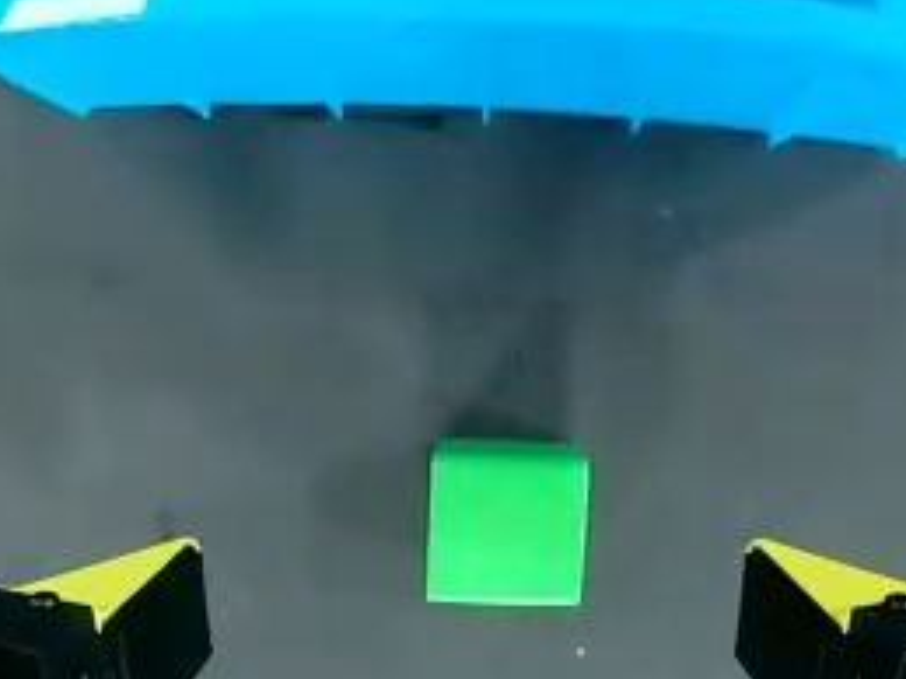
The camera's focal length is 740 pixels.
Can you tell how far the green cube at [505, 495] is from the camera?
13.5 centimetres
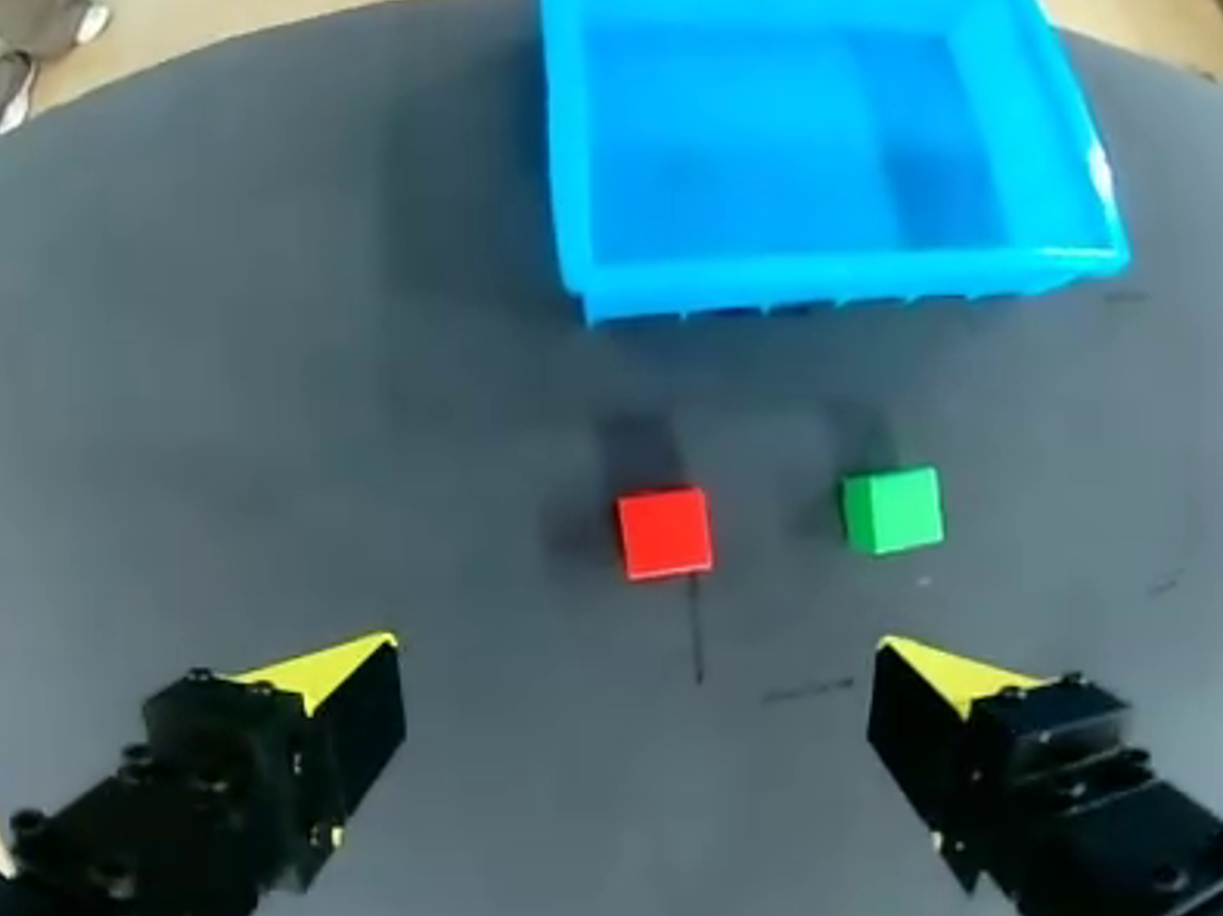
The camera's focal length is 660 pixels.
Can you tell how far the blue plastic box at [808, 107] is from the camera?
27.6 centimetres
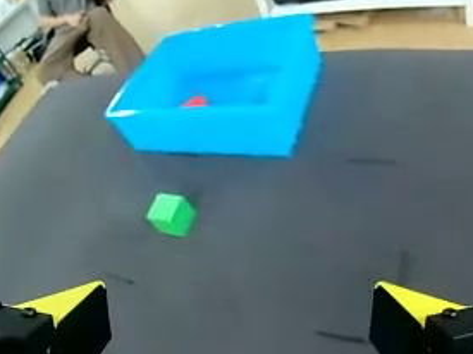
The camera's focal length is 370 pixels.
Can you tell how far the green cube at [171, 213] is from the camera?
33.6 centimetres
